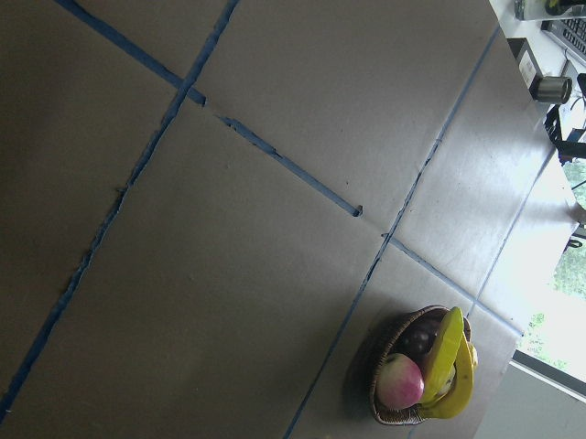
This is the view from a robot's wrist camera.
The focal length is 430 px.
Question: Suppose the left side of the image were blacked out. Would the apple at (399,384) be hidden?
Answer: No

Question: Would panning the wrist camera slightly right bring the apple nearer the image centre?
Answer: Yes

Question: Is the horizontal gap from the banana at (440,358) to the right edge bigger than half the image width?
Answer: No

